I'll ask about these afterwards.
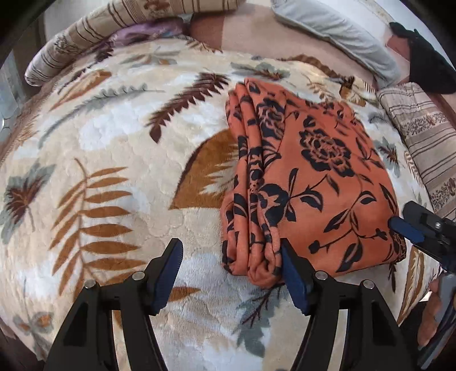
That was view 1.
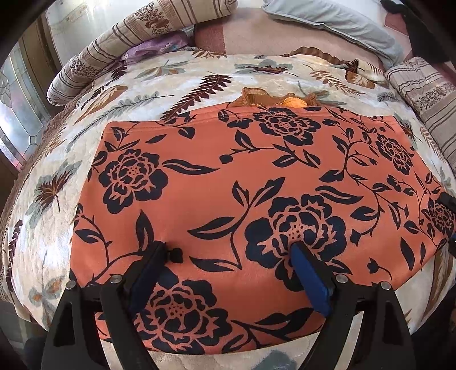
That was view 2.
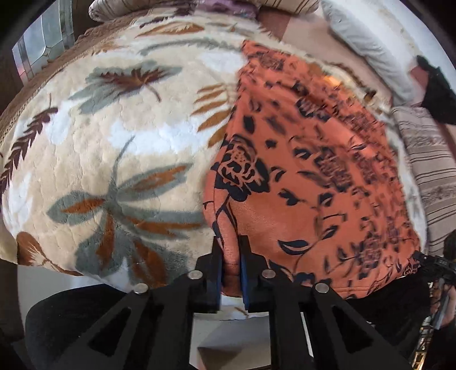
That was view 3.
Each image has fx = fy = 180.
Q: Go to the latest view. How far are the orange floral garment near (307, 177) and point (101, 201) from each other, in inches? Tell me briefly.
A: About 7.9 in apart.
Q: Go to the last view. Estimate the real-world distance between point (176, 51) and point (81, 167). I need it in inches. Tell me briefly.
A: Straight line: 10.0 in.
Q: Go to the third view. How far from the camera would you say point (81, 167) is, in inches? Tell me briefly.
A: Roughly 4.7 in from the viewpoint.
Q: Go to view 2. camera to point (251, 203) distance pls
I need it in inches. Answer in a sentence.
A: That's 4.9 in.
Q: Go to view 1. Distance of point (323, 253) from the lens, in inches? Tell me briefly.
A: 4.4 in, roughly.
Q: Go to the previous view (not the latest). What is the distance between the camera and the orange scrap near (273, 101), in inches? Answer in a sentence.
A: Its depth is about 8.8 in.
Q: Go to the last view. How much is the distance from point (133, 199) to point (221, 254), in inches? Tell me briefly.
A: roughly 3.2 in
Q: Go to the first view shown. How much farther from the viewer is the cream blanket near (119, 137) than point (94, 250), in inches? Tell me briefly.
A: About 2.5 in.
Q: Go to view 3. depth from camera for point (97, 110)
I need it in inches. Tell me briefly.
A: 5.5 in or so.
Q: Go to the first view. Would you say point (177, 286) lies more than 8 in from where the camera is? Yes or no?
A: no
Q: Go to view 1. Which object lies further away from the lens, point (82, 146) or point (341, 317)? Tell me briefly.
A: Looks like point (82, 146).
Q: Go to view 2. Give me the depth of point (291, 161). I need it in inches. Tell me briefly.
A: 5.7 in or so.
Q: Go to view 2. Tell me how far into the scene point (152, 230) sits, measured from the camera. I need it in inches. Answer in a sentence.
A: I'd say 4.7 in.
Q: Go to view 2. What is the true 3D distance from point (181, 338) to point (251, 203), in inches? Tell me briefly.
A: Straight line: 4.1 in.
